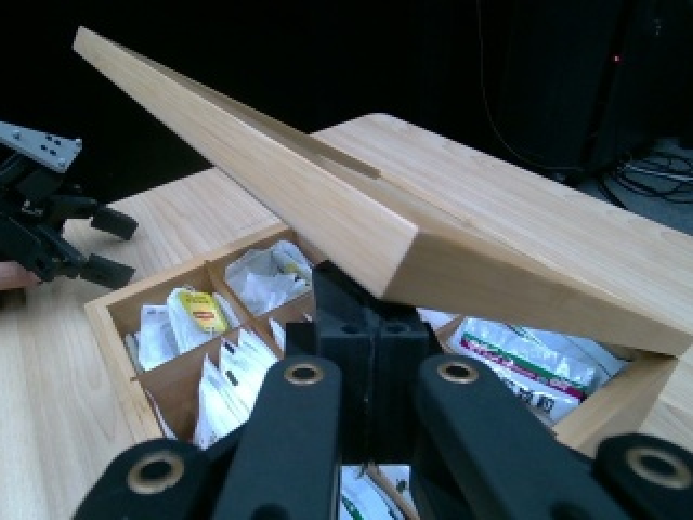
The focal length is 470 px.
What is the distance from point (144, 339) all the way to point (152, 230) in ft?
0.75

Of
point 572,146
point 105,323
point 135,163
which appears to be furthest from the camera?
point 572,146

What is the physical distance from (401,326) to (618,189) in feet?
6.43

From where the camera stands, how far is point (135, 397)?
0.22 metres

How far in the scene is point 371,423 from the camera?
8.0 centimetres

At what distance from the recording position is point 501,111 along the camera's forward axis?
170.3 cm

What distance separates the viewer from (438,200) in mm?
492

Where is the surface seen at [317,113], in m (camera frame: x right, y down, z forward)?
(-0.075, -0.370, 1.189)

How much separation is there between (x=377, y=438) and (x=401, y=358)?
0.050 feet

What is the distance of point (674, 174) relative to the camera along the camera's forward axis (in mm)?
1794

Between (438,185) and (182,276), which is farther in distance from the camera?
(438,185)

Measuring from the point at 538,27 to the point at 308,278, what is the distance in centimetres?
154.5

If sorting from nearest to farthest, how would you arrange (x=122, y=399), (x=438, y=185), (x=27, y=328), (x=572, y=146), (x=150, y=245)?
(x=122, y=399)
(x=27, y=328)
(x=150, y=245)
(x=438, y=185)
(x=572, y=146)

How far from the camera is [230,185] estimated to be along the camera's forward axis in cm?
54.1

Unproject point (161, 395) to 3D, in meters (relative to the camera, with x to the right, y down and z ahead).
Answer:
(-0.099, 0.072, 0.244)

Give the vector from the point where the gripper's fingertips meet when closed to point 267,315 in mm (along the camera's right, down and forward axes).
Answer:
(-45, 25, 153)

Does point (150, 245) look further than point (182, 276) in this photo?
Yes

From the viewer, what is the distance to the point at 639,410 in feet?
0.78

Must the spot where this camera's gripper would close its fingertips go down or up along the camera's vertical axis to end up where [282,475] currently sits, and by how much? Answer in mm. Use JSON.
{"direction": "down", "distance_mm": 17}

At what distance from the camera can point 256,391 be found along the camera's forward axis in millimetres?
229

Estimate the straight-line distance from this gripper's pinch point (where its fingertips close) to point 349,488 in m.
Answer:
0.11

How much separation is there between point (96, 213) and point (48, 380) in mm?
170

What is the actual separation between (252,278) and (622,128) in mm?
1790

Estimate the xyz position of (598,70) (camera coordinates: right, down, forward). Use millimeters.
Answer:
(757, -572, 1470)

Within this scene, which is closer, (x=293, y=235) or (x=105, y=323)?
(x=105, y=323)

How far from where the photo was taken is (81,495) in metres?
0.26

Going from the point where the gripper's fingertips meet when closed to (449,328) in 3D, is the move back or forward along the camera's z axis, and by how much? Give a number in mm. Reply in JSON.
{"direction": "forward", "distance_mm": 142}
